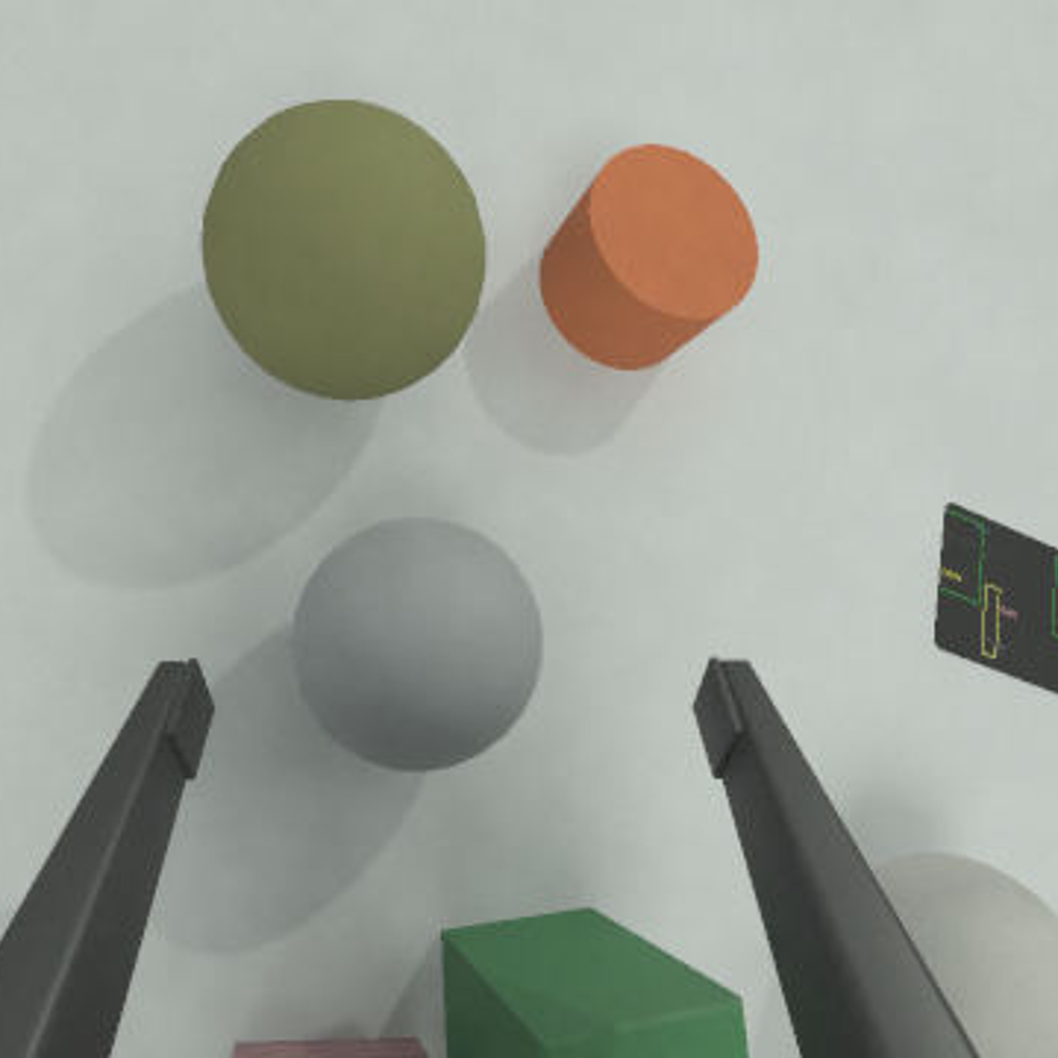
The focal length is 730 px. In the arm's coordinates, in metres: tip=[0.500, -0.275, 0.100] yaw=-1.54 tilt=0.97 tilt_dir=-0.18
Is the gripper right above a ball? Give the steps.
Ball: pixel (415, 645)
Spot straight below the gripper: (442, 682)
Gap right in the image ≈ -0.006 m
Gap up in the image ≈ 0.007 m
Image right, in the arm's axes = (cos(yaw), sin(yaw)) = (cos(-1.54), sin(-1.54)) = (0.031, -1.000)
Image up, in the arm's axes = (-sin(yaw), cos(yaw)) = (1.000, 0.031)
Move = gap right × image right + gap up × image up = -0.006 × (0.031, -1.000) + 0.007 × (1.000, 0.031) = (0.007, 0.006) m
Goal = tip + move = (0.500, -0.275) + (0.007, 0.006) = (0.507, -0.269) m
Length of the move = √(0.007² + 0.006²) = 0.009 m
Lined up (within 0.02 m)? 0.009 < 0.02, so yes
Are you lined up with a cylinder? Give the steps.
Cylinder: pixel (648, 257)
Spot straight below the gripper: (442, 682)
Gap right in the image ≈ 0.065 m
Gap up in the image ≈ 0.115 m
Image right, in the arm's axes = (cos(yaw), sin(yaw)) = (cos(-1.54), sin(-1.54)) = (0.031, -1.000)
Image up, in the arm's axes = (-sin(yaw), cos(yaw)) = (1.000, 0.031)
Move = gap right × image right + gap up × image up = 0.065 × (0.031, -1.000) + 0.115 × (1.000, 0.031) = (0.117, -0.061) m
Goal = tip + move = (0.500, -0.275) + (0.117, -0.061) = (0.617, -0.336) m
Length of the move = √(0.117² + (-0.061)²) = 0.132 m
Lined up (within 0.02 m)? 0.132 ≥ 0.02, so no
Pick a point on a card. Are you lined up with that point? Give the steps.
Card: pixel (1030, 609)
Spot straight below the gripper: (442, 682)
Gap right in the image ≈ 0.234 m
Gap up in the image ≈ 0.027 m
Image right, in the arm's axes = (cos(yaw), sin(yaw)) = (cos(-1.54), sin(-1.54)) = (0.031, -1.000)
Image up, in the arm's axes = (-sin(yaw), cos(yaw)) = (1.000, 0.031)
Move = gap right × image right + gap up × image up = 0.234 × (0.031, -1.000) + 0.027 × (1.000, 0.031) = (0.034, -0.233) m
Goal = tip + move = (0.500, -0.275) + (0.034, -0.233) = (0.534, -0.508) m
Length of the move = √(0.034² + (-0.233)²) = 0.235 m
Lined up (within 0.02 m)? 0.235 ≥ 0.02, so no
